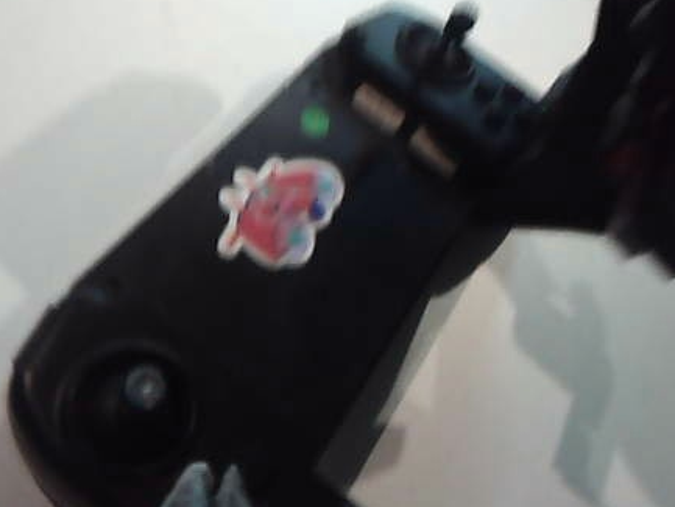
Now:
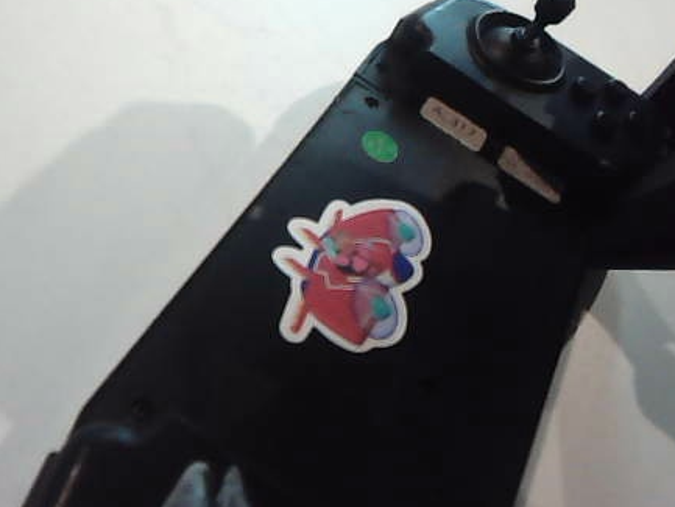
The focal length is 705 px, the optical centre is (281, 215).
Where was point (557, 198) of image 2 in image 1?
[453, 168]
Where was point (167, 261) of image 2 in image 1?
[146, 192]
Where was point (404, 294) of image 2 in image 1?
[315, 230]
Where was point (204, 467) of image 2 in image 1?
[148, 319]
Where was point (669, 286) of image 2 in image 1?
[563, 251]
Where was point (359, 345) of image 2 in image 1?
[274, 264]
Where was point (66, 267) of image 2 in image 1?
[70, 190]
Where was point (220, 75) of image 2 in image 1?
[203, 55]
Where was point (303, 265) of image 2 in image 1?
[240, 202]
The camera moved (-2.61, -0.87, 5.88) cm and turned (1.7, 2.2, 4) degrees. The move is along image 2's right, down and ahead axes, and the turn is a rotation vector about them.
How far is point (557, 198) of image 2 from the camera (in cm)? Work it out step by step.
Same point in image 1: (453, 168)
Lens distortion: small
With the camera's turn undone = (453, 168) rotated by (-1.7, -2.2, -4) degrees = (421, 178)
Disparity in x = 421 − 557 = -136 px
Pixels from centre = 421 − 281 = 140 px
Depth = (focal length × move right − pixels from centre × move ahead) / disparity = (705 × (-2.61) − 140 × 5.88) / (-136) = (-1840.05 − 823.2) / (-136) = -2663.25 / (-136) = 19.6 cm
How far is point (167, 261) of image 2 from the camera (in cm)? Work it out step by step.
Same point in image 1: (146, 192)
Lens distortion: small
With the camera's turn undone = (146, 192) rotated by (-1.7, -2.2, -4) degrees = (117, 223)
Disparity in x = 117 − 167 = -50 px
Pixels from centre = 117 − 281 = -164 px
Depth = (focal length × move right − pixels from centre × move ahead) / disparity = (705 × (-2.61) − (-164) × 5.88) / (-50) = (-1840.05 − (-964.32)) / (-50) = -875.73 / (-50) = 17.5 cm
